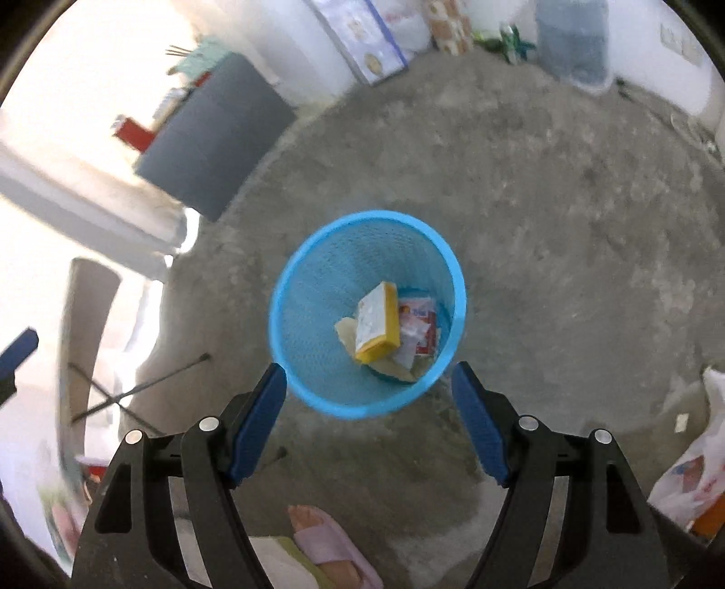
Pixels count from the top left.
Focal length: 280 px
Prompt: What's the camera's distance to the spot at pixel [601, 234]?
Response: 0.400m

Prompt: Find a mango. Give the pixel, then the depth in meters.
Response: not in view

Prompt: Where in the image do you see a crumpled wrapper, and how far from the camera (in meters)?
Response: [419, 331], 0.422m

